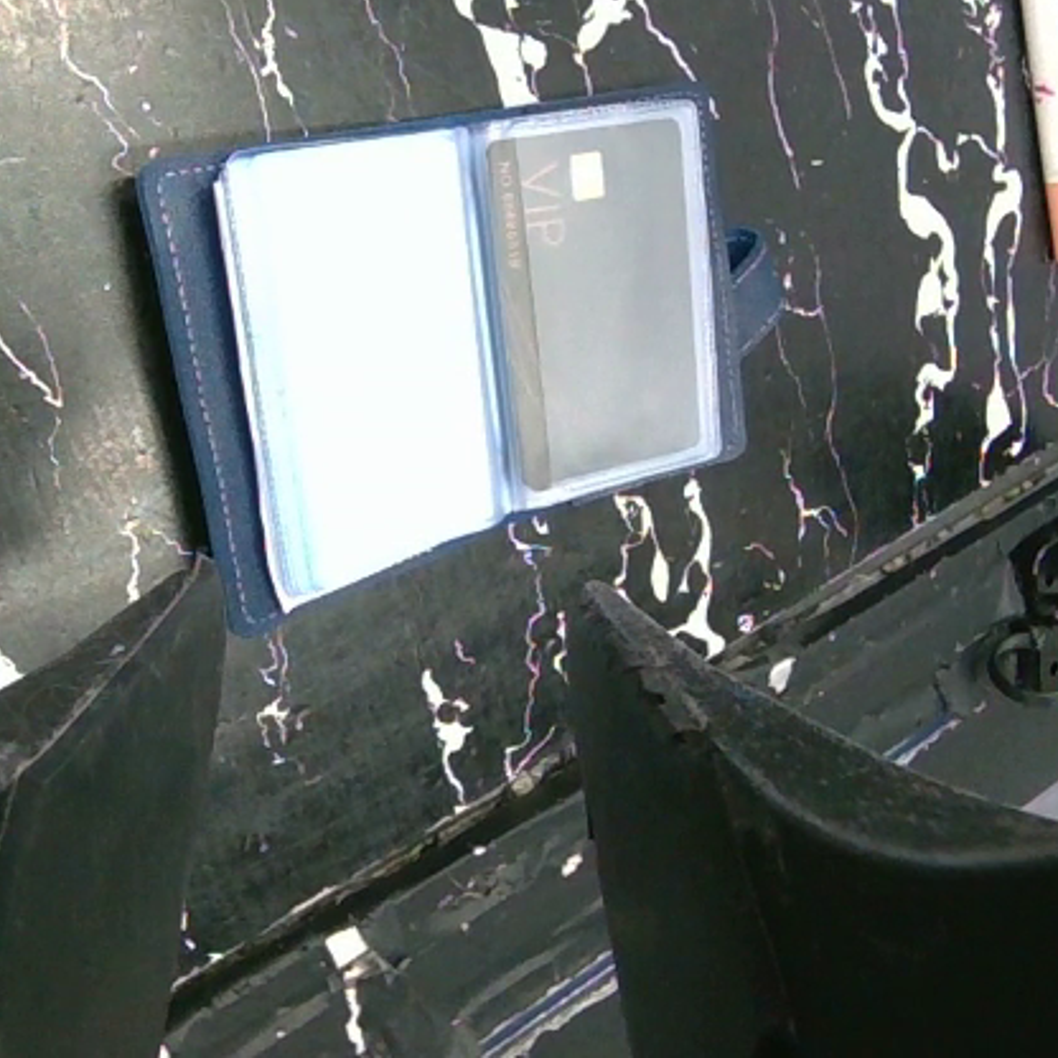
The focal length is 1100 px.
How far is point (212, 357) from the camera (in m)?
0.232
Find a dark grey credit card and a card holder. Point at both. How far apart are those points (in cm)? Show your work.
Dark grey credit card: pixel (601, 263), depth ≈ 27.2 cm
Card holder: pixel (466, 301), depth ≈ 25.9 cm
Difference across the image ≈ 3.6 cm
Depth difference = 27.2 - 25.9 = 1.3 cm
Straight-line distance = √(difference across the image² + depth difference²) = √(3.6² + 1.3²) = 3.8 cm
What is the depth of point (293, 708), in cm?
26.8
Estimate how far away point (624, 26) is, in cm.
28.3
